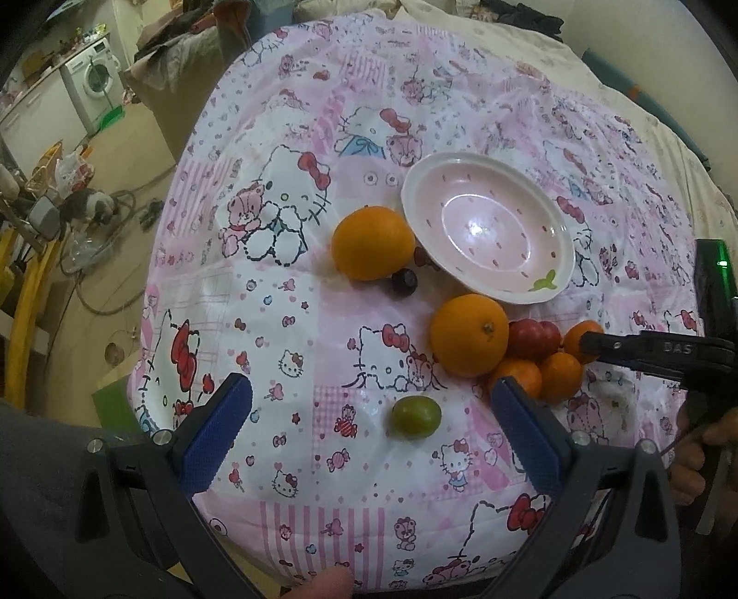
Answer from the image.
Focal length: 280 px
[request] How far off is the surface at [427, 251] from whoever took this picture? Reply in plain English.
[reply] Along the camera's viewing axis, the surface at [427, 251] is 223 millimetres out.
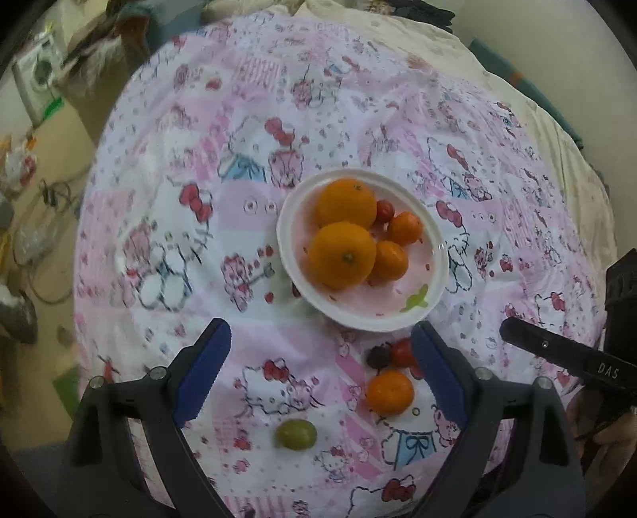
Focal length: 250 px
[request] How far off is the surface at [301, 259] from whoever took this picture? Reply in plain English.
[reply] Along the camera's viewing axis, the surface at [301, 259] is 240 millimetres out.
